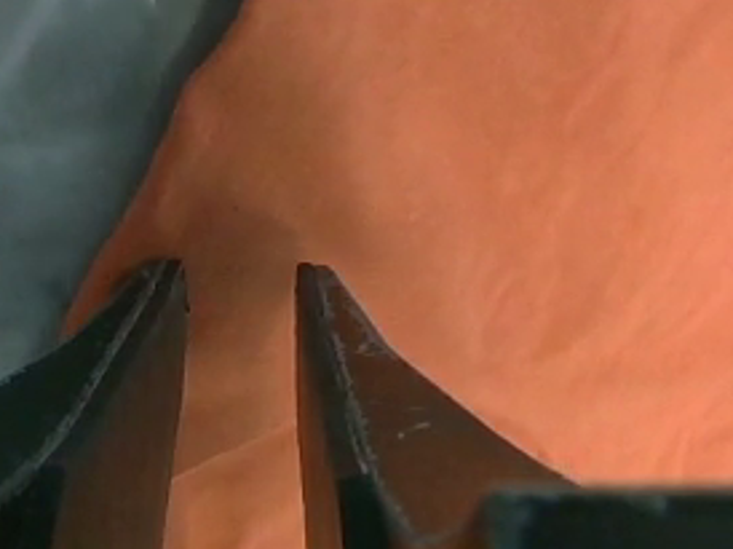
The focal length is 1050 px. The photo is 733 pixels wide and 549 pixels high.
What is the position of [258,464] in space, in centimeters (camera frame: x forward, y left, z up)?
(18.3, 1.9, -3.2)

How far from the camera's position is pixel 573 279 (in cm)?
20.2

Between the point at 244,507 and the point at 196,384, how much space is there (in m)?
0.034

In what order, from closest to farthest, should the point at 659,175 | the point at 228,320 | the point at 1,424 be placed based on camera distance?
the point at 1,424, the point at 228,320, the point at 659,175

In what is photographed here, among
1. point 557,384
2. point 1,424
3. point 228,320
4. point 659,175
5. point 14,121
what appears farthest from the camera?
point 557,384

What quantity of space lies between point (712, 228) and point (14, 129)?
0.148 metres

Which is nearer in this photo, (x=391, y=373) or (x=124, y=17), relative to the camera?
(x=391, y=373)

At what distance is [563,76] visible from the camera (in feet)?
0.559

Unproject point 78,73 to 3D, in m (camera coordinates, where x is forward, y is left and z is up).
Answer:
(0.124, 0.035, 0.025)

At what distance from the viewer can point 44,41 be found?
0.119 metres

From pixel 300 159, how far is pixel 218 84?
0.064ft

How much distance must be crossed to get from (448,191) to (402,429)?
8.5 cm

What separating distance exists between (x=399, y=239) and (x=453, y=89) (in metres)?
0.026

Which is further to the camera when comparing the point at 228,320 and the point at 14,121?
the point at 228,320

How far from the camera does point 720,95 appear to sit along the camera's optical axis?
19.6 centimetres

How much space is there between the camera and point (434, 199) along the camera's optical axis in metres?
0.169

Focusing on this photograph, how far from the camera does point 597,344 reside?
0.721ft

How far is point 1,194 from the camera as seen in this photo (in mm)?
128

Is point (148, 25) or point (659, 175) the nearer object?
point (148, 25)

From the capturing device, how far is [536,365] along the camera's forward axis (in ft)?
0.696

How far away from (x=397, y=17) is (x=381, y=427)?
0.073 m

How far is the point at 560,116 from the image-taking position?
0.575ft

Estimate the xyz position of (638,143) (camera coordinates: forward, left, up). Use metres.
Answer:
(0.190, -0.048, 0.024)
